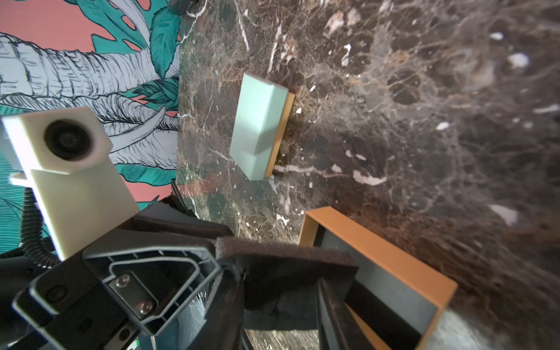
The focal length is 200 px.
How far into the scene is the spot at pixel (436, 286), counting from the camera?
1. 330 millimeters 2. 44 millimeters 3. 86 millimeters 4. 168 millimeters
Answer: 3
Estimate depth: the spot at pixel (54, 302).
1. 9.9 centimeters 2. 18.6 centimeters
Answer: 1
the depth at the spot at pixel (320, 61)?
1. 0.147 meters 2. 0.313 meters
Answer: 1
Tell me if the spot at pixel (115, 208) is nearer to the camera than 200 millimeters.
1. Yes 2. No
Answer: 1
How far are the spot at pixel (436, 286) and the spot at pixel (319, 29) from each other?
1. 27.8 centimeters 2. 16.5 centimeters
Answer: 2
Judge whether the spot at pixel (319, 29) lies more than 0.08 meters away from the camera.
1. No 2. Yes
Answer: 2
